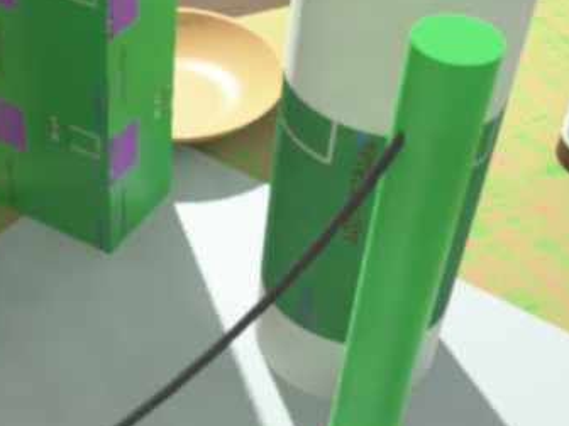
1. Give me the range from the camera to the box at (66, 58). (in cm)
48.5
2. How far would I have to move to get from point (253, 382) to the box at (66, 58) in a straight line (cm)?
17.6
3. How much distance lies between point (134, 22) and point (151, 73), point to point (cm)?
4.1
